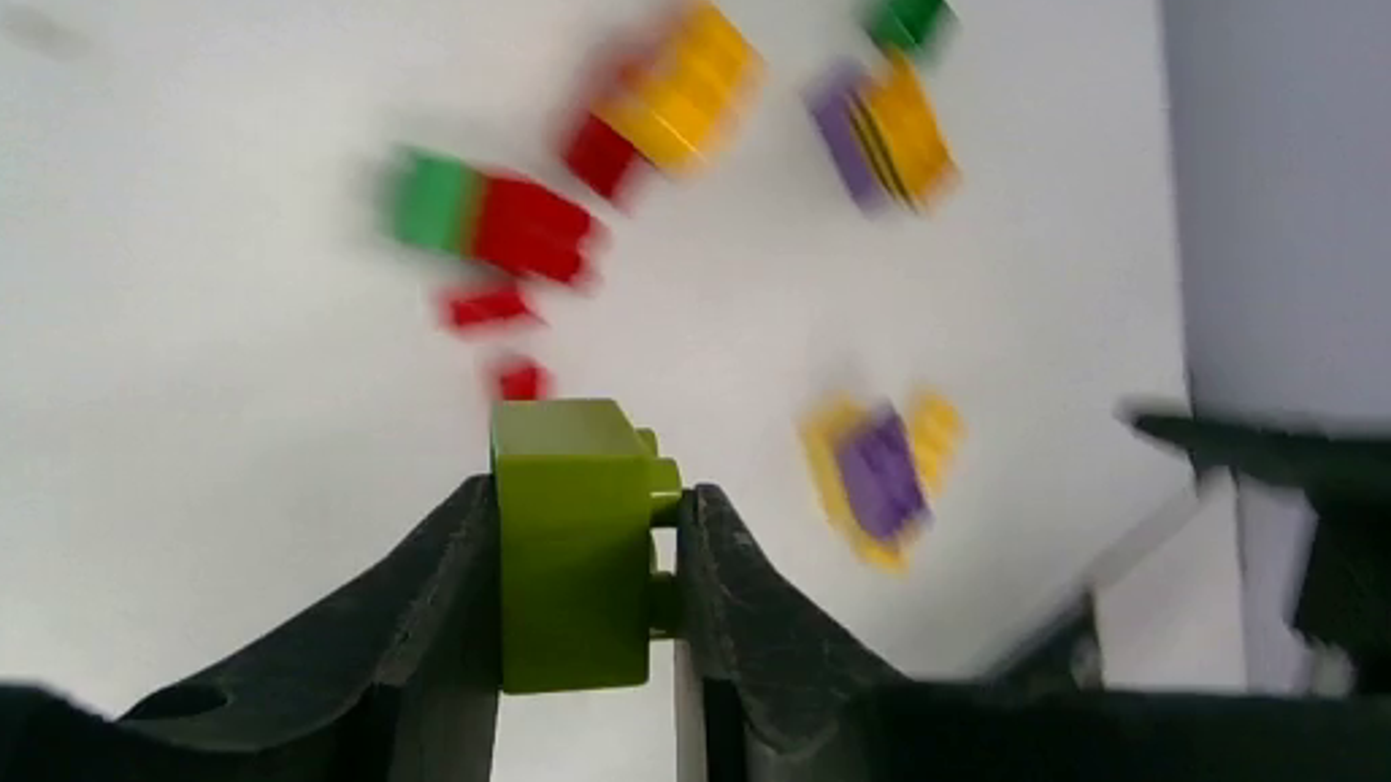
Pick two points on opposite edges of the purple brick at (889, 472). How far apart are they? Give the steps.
Real span ~ 3.4 cm
Endpoints: (846, 485), (913, 465)
Span in pixels = sqrt((913 - 846)**2 + (485 - 465)**2) = 70 px
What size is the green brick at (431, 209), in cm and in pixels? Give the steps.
Real span ~ 3.2 cm
Endpoints: (422, 247), (444, 158)
Span in pixels = sqrt((444 - 422)**2 + (247 - 158)**2) = 92 px
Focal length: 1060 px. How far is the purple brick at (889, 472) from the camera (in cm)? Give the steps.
Depth = focal length * real span / span in pixels = 1060 * 3.4 / 70 = 51.5 cm
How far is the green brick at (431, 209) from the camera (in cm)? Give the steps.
Depth = focal length * real span / span in pixels = 1060 * 3.2 / 92 = 36.9 cm
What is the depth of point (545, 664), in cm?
13.6
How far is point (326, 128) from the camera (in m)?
0.369
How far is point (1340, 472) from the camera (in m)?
0.255
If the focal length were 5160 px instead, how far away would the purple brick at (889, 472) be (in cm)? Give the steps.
Depth = focal length * real span / span in pixels = 5160 * 3.4 / 70 = 250.6 cm
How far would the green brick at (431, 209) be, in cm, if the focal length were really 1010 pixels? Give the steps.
Depth = focal length * real span / span in pixels = 1010 * 3.2 / 92 = 35.1 cm
